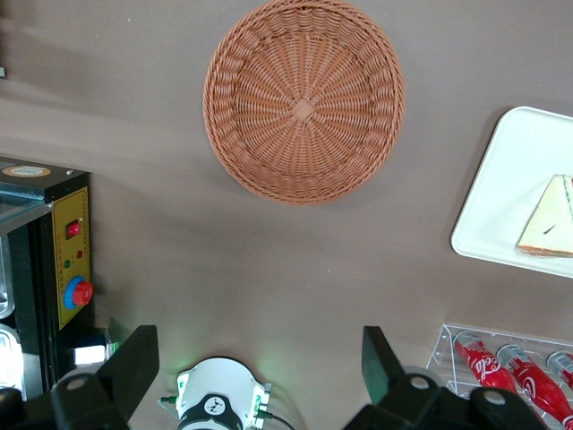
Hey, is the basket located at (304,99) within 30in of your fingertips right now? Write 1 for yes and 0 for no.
1
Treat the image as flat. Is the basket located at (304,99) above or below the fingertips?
above
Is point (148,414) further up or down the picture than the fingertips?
down
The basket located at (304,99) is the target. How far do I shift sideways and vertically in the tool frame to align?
right 1.5in, up 6.8in
